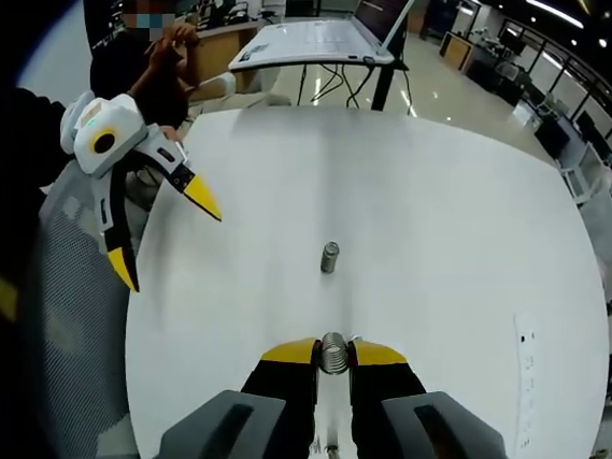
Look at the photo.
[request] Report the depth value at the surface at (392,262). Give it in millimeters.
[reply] 267 millimeters
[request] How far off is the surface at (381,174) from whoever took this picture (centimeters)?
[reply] 33.9 centimeters
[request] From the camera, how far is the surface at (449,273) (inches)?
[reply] 10.2 inches
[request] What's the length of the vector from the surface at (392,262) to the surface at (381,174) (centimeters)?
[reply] 14.8 centimeters
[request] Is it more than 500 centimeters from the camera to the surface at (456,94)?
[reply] Nope
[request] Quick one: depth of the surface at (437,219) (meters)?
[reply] 0.300 meters
